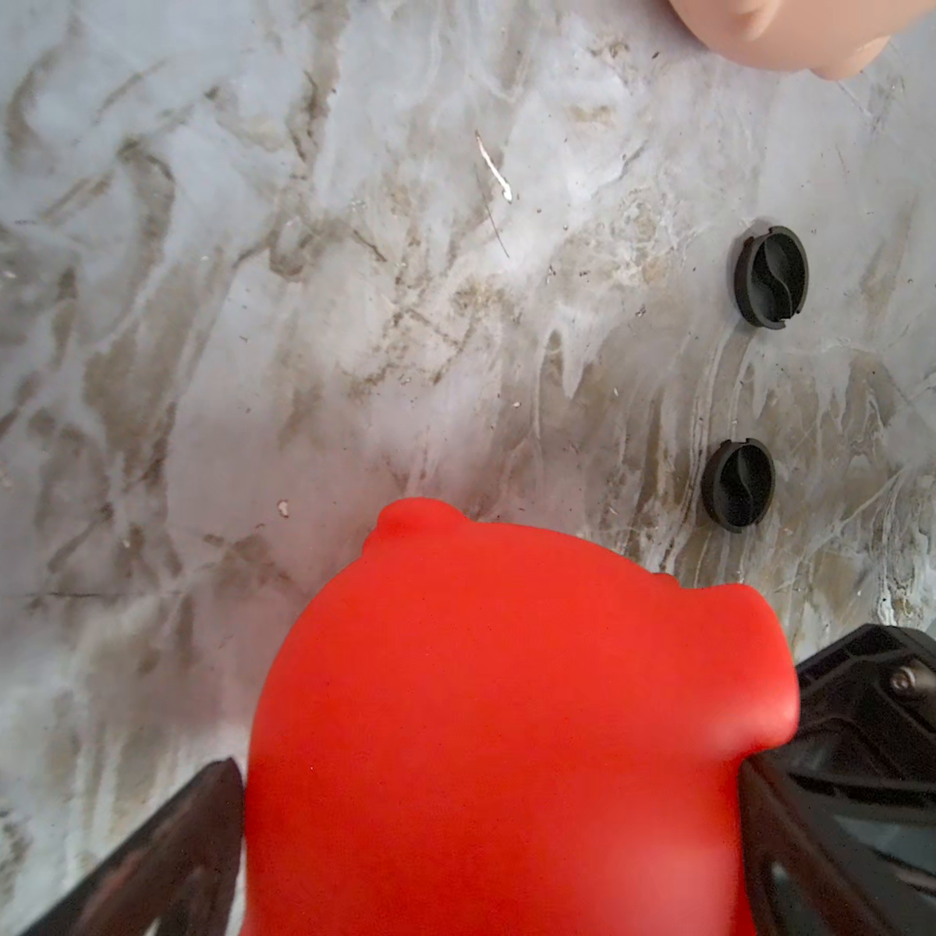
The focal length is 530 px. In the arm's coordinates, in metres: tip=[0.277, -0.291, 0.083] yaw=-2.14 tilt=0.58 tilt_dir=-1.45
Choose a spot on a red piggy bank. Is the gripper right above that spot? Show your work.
Red piggy bank: at (519, 707)
Spot straight below the gripper: (492, 784)
Offset right in the picture ≈ -0.001 m
Offset up in the picture ≈ 0.021 m
Picture right, in the arm's axes = (cos(yaw), sin(yaw)) = (cos(-2.14), sin(-2.14)) = (-0.539, -0.842)
Picture up, in the arm's axes = (-sin(yaw), cos(yaw)) = (0.842, -0.539)
Move = offset right * picture right + offset up * picture up = -0.001 * (-0.539, -0.842) + 0.021 * (0.842, -0.539) = (0.018, -0.010) m
New position = tip + move = (0.277, -0.291) + (0.018, -0.010) = (0.295, -0.301) m
Distance to move = sqrt(0.018^2 + (-0.010)^2) = 0.021 m
Lined up (within 0.02 m)? 0.021 >= 0.02, so no
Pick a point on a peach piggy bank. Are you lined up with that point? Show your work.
Peach piggy bank: at (831, 37)
Spot straight below the gripper: (492, 784)
Offset right in the picture ≈ 0.109 m
Offset up in the picture ≈ 0.155 m
Picture right, in the arm's axes = (cos(yaw), sin(yaw)) = (cos(-2.14), sin(-2.14)) = (-0.539, -0.842)
Picture up, in the arm's axes = (-sin(yaw), cos(yaw)) = (0.842, -0.539)
Move = offset right * picture right + offset up * picture up = 0.109 * (-0.539, -0.842) + 0.155 * (0.842, -0.539) = (0.072, -0.175) m
New position = tip + move = (0.277, -0.291) + (0.072, -0.175) = (0.349, -0.466) m
Distance to move = sqrt(0.072^2 + (-0.175)^2) = 0.189 m
Lined up (within 0.02 m)? 0.189 >= 0.02, so no
